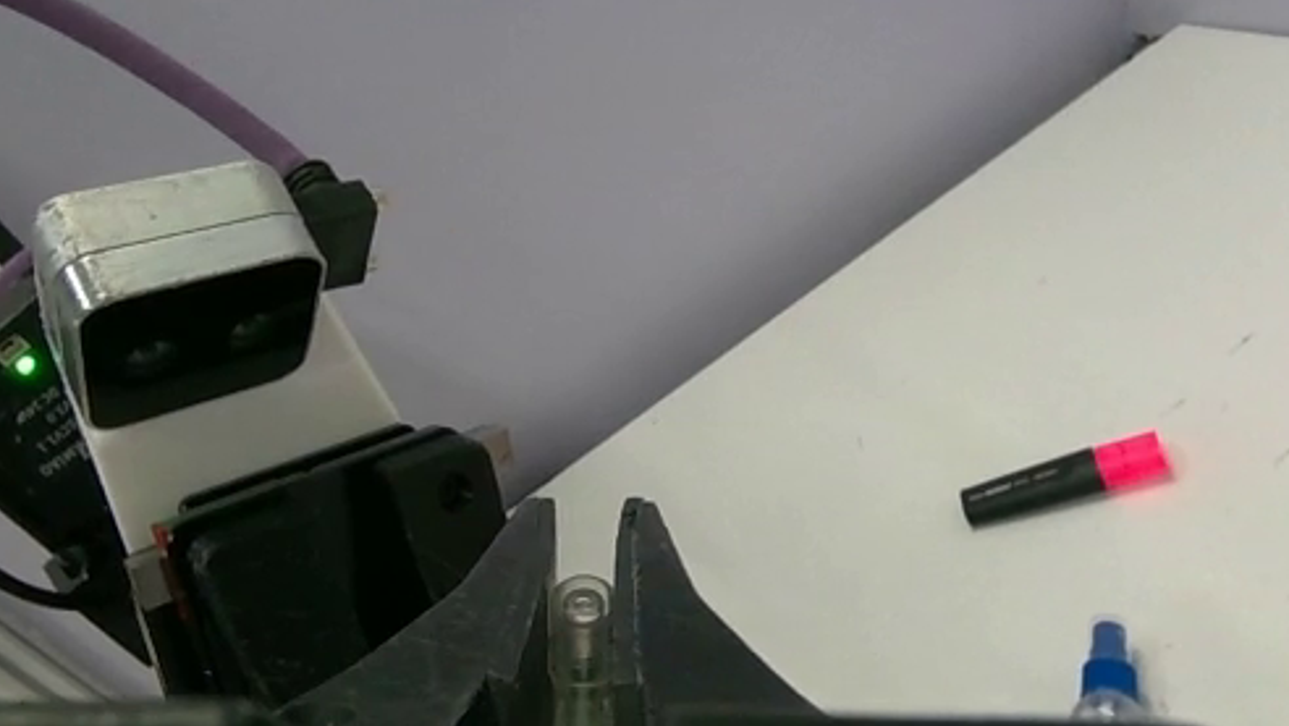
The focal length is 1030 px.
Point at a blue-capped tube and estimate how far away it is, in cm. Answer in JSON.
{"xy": [1106, 669], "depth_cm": 44.2}
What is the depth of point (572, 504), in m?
0.757
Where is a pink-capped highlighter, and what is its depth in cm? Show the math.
Position in the image: (1064, 478)
Edge pixels: (962, 505), (1170, 453)
Size in pixels = sqrt((1170 - 962)**2 + (505 - 453)**2) = 214 px
Actual size ~ 10.7 cm
Distance = focal length * actual size / size in pixels = 1030 * 10.7 / 214 = 51.5 cm
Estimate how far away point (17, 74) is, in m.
0.585
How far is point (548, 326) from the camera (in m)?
0.786
